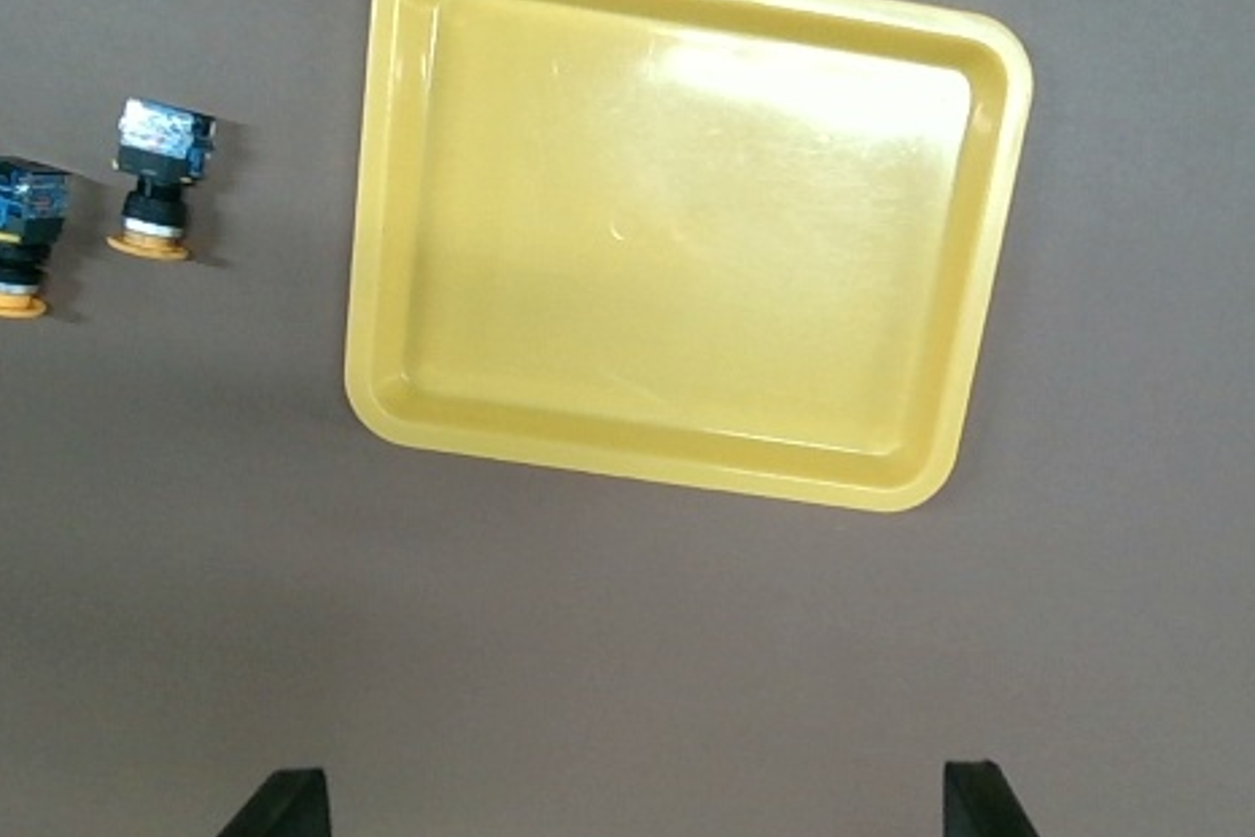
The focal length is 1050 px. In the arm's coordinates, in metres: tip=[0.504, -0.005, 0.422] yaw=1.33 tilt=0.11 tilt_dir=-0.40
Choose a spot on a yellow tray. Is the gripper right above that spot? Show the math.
Yellow tray: pixel (685, 213)
Spot straight below the gripper: (692, 343)
Offset right in the picture ≈ -0.002 m
Offset up in the picture ≈ 0.071 m
Picture right, in the arm's axes = (cos(yaw), sin(yaw)) = (cos(1.33), sin(1.33)) = (0.238, 0.971)
Picture up, in the arm's axes = (-sin(yaw), cos(yaw)) = (-0.971, 0.238)
Move = offset right * picture right + offset up * picture up = -0.002 * (0.238, 0.971) + 0.071 * (-0.971, 0.238) = (-0.069, 0.015) m
Goal = tip + move = (0.504, -0.005) + (-0.069, 0.015) = (0.435, 0.010) m
Length of the move = sqrt((-0.069)^2 + 0.015^2) = 0.071 m
Lined up (within 0.02 m)? 0.071 >= 0.02, so no
